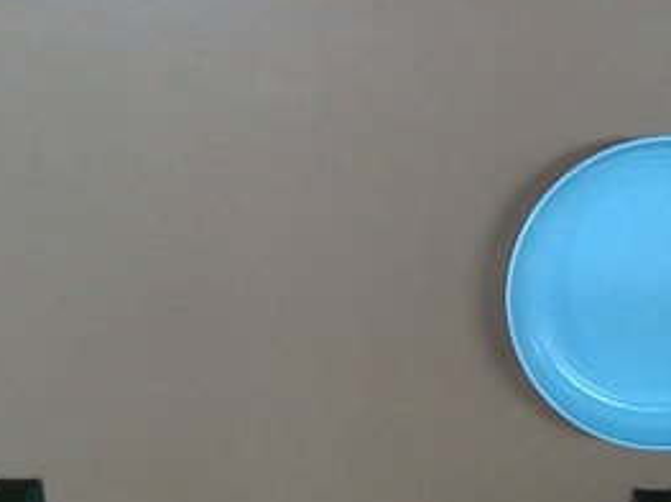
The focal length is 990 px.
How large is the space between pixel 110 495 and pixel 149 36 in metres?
0.31

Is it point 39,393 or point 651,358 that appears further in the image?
point 39,393

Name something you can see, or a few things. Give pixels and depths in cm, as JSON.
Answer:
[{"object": "empty blue plate", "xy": [667, 291], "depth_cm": 61.2}]

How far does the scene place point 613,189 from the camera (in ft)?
1.97

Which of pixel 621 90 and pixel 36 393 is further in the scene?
pixel 36 393

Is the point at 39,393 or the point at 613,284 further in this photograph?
the point at 39,393

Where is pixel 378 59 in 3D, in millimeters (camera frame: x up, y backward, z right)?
(120, -608, 27)

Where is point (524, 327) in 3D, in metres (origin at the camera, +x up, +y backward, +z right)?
(-0.047, -0.616, 0.118)

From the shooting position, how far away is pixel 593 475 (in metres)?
0.65

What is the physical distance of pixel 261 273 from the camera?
0.64 m

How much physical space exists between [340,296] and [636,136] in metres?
0.21

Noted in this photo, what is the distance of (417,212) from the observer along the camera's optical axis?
626 mm

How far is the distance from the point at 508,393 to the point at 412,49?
230mm

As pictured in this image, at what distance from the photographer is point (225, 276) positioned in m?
0.65

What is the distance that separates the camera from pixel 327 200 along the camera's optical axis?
0.63 metres

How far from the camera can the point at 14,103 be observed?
63.7 cm

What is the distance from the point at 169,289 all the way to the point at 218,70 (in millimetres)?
145

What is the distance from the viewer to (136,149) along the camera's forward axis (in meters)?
0.64
